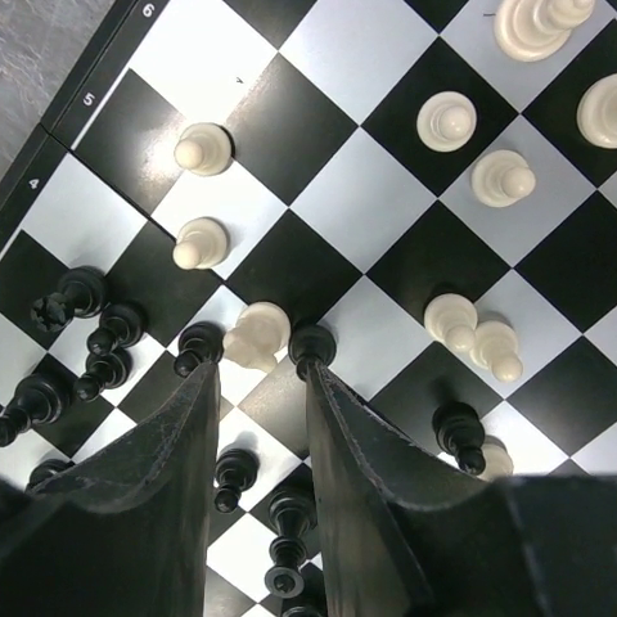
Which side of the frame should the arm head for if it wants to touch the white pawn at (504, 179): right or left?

right

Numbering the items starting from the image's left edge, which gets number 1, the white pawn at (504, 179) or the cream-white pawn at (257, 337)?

the cream-white pawn

